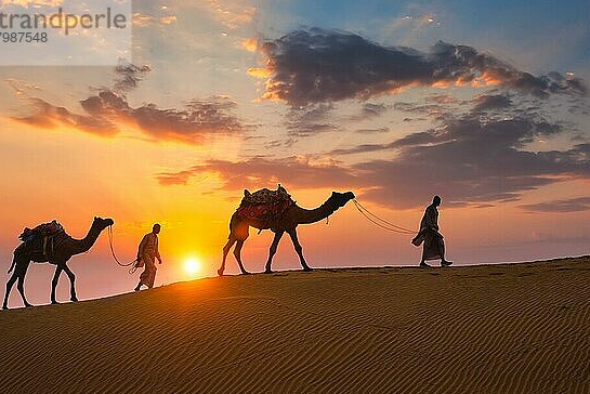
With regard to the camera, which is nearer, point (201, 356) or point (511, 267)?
point (201, 356)

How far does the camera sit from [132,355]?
42.9 feet

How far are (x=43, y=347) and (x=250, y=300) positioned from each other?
424 centimetres

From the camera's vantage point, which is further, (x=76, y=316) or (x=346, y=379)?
(x=76, y=316)

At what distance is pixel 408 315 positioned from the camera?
1389 cm

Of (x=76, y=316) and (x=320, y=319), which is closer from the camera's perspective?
(x=320, y=319)

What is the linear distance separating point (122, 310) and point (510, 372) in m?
8.63

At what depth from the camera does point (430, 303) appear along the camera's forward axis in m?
14.6

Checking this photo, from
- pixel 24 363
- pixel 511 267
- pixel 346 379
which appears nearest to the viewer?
pixel 346 379

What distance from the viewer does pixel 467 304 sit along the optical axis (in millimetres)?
14344

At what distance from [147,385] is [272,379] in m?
2.07

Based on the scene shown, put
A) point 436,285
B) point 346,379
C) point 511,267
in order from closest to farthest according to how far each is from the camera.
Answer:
point 346,379 < point 436,285 < point 511,267

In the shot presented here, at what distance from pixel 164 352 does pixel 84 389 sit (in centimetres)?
153

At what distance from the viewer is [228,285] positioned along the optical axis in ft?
58.2

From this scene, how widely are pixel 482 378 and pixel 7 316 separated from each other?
39.4 feet

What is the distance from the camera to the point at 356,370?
1168 centimetres

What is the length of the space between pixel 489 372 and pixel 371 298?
14.4 feet

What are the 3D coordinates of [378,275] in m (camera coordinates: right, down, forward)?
(2.08, 1.96, 18.15)

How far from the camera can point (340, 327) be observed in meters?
13.3

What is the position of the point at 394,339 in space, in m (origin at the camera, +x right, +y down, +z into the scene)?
(1.74, 2.49, 12.71)

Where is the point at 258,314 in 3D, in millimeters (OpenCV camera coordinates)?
(-727, 2320, 14356)

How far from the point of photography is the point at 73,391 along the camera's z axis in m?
12.1

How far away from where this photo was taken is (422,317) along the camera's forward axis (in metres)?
13.7
